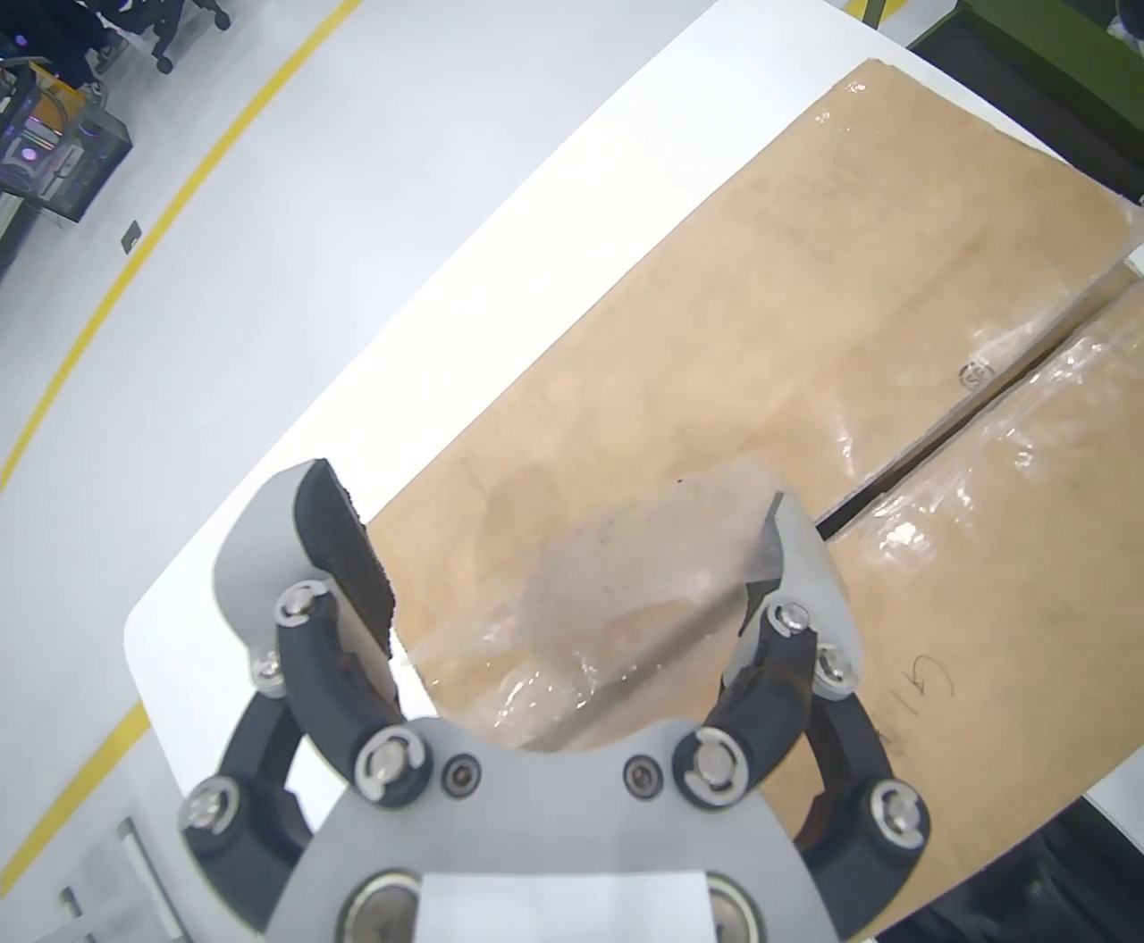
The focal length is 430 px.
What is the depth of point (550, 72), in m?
1.103
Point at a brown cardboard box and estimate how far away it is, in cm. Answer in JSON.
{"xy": [895, 254], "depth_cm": 14.6}
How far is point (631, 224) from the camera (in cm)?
34.8
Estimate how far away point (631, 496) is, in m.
0.168
